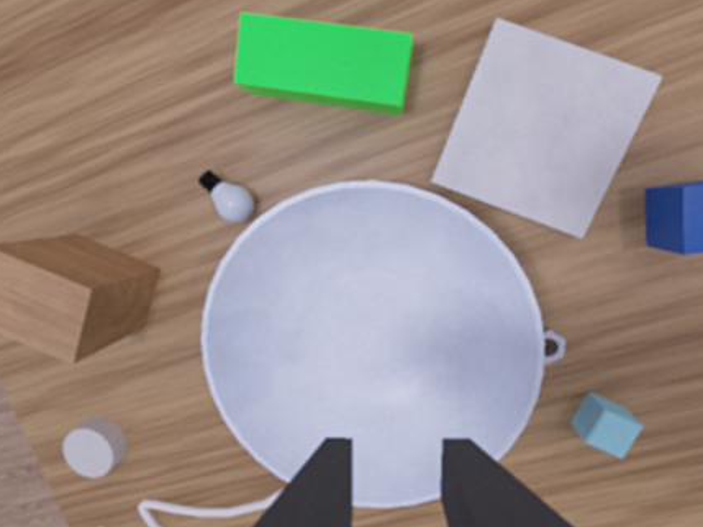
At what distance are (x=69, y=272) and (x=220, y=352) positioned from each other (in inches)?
3.79

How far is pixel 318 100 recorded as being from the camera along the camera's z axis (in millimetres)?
250

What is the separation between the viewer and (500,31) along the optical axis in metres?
0.232

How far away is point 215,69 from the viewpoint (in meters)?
0.265

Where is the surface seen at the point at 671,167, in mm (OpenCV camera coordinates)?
(187, -56, 240)

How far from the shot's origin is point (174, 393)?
0.309 m

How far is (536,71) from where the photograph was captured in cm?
23.2

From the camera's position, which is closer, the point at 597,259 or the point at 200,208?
the point at 597,259

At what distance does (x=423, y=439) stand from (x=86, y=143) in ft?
0.983

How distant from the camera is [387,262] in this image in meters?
0.266

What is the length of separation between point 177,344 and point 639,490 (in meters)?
0.335

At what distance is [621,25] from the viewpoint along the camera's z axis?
23.1cm

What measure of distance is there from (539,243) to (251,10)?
0.229 m

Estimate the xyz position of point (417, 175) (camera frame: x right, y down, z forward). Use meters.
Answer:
(0.041, -0.055, 0.260)

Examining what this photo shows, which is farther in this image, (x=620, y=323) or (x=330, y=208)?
(x=620, y=323)

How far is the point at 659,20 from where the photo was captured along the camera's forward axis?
0.228 metres
